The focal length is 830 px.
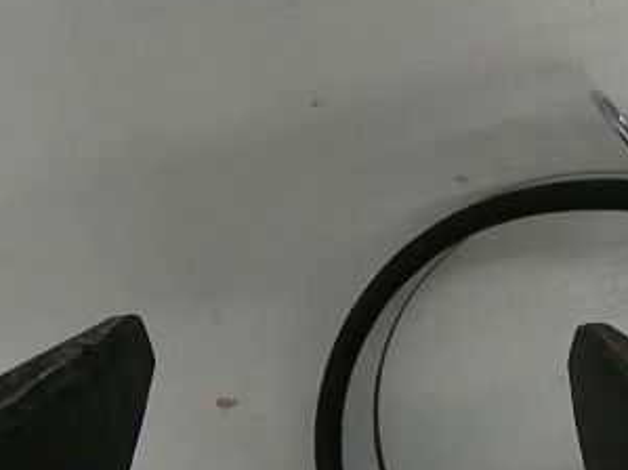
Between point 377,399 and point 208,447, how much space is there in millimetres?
61

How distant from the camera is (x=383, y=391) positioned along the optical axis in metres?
0.257

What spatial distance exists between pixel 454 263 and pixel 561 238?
1.26 inches

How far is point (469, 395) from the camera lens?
250mm

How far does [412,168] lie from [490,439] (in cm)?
8.8

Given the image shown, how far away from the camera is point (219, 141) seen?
0.829 ft

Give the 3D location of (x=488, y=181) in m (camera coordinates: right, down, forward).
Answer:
(0.050, -0.015, 0.235)

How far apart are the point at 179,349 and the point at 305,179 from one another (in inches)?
2.82

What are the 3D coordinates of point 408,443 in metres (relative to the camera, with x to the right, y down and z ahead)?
(0.030, 0.066, 0.259)

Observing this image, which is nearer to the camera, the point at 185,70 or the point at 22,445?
the point at 22,445

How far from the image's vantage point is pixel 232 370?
269 mm

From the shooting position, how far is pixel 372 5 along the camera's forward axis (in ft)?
0.762

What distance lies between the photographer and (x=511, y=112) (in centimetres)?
22.9

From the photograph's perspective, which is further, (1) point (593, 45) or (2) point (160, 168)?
(2) point (160, 168)

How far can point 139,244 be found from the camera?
26.7 centimetres

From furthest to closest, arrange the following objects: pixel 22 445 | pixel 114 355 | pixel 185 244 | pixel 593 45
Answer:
1. pixel 185 244
2. pixel 593 45
3. pixel 114 355
4. pixel 22 445

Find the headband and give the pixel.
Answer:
[351, 452]

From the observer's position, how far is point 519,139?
0.230 metres
